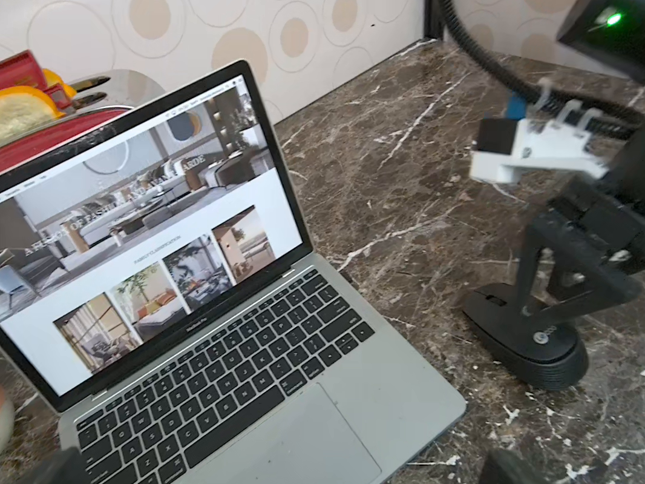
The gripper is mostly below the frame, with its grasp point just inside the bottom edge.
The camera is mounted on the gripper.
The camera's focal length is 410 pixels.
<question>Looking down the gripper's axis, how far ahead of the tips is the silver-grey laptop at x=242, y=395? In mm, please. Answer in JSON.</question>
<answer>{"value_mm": 203}</answer>
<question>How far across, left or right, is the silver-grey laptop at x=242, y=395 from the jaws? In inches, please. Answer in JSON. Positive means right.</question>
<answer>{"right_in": -1.3}</answer>
